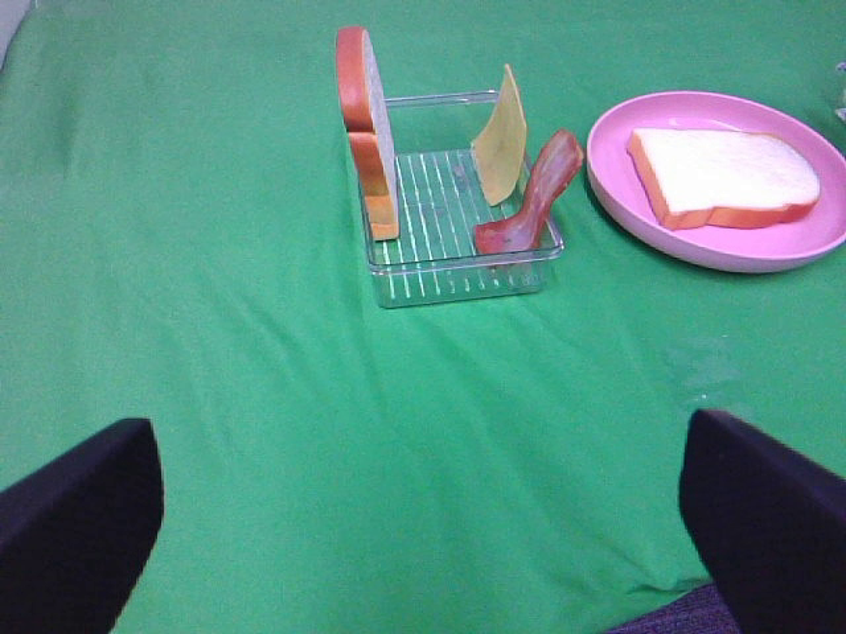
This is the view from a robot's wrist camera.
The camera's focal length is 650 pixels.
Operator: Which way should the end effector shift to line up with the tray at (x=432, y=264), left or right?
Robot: Measured against the claw, the tray at (x=432, y=264) lies right.
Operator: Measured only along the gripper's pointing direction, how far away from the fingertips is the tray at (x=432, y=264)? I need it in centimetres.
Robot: In the pointing direction, the distance still to close between the jaws and the tray at (x=432, y=264) is 31.3 centimeters.
